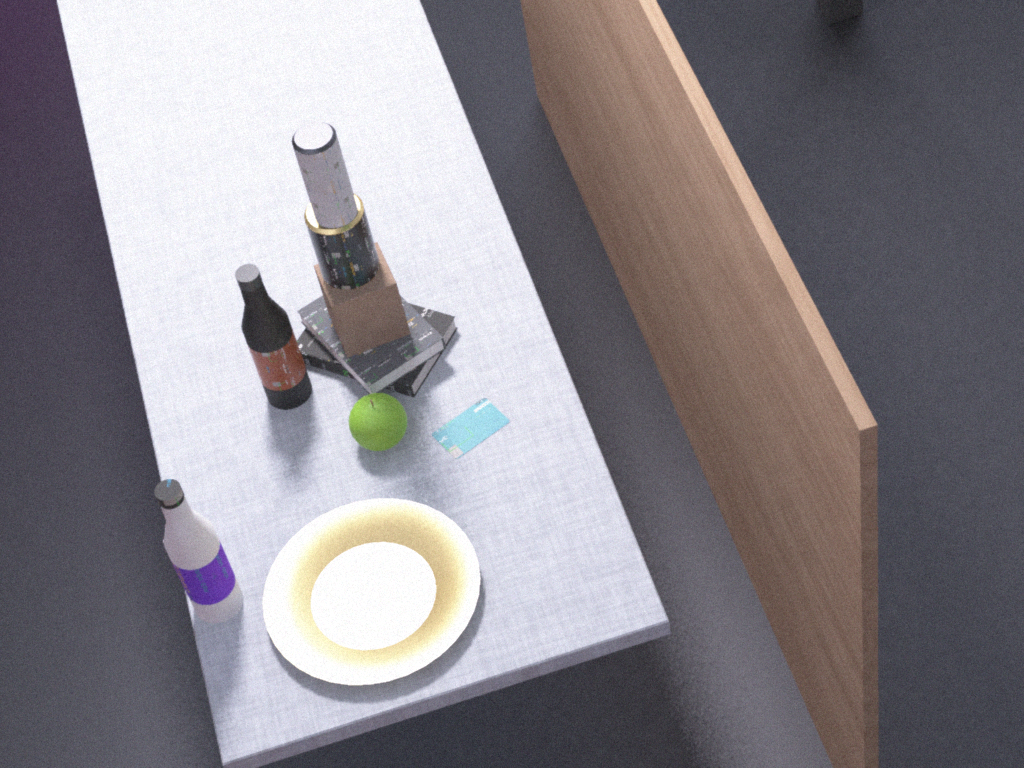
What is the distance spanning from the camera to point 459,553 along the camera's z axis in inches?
96.19

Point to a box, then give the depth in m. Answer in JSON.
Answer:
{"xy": [366, 311], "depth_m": 2.569}

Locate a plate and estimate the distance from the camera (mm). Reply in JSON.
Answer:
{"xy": [371, 591], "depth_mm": 2440}

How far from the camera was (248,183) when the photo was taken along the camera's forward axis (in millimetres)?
2910

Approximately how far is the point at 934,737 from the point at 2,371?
177.3 centimetres

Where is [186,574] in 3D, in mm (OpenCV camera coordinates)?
(-375, 219, 2368)

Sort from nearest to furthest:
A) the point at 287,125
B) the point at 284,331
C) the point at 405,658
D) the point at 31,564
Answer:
the point at 405,658 < the point at 284,331 < the point at 287,125 < the point at 31,564

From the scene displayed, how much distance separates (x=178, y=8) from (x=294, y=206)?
49.9 centimetres

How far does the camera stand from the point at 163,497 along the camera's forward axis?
2282 mm

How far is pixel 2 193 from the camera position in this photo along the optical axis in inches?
157.50

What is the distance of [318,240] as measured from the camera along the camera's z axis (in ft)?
8.164

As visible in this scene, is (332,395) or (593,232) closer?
(332,395)

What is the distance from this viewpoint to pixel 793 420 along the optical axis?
8.196 feet

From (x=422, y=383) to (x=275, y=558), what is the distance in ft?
1.006

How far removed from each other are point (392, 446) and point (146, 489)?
1.052 m

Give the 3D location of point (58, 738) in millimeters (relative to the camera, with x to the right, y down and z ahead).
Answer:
(-706, 552, 3204)

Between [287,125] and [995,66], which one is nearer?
[287,125]

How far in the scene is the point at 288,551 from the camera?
247.7cm

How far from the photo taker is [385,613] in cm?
241.7
